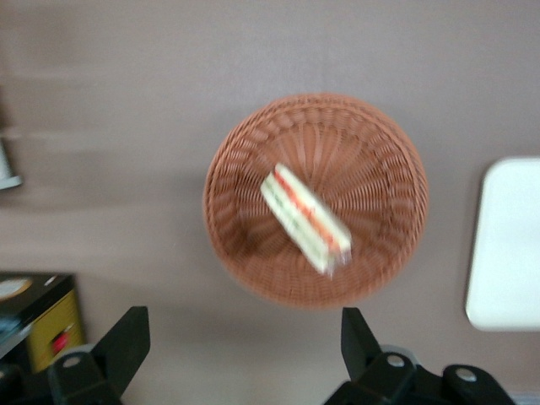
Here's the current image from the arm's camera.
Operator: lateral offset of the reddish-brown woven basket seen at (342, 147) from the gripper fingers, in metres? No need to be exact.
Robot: 0.11m to the right
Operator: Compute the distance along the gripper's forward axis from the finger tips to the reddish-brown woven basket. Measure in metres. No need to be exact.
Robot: 0.30m
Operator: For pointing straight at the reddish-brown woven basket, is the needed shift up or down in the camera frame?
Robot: Up
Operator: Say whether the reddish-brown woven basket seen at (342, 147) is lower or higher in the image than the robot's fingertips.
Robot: Higher
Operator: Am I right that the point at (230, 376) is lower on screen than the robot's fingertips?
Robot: Yes
